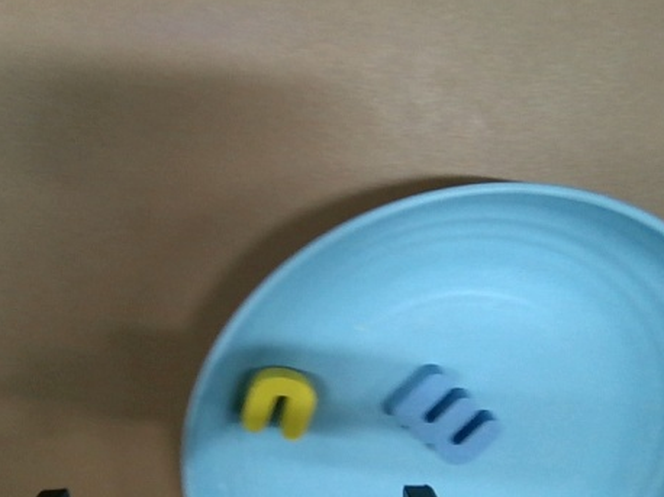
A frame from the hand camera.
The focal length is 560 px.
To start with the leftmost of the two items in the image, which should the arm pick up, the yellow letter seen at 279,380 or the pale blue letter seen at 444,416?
the yellow letter

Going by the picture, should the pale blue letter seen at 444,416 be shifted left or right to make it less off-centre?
left

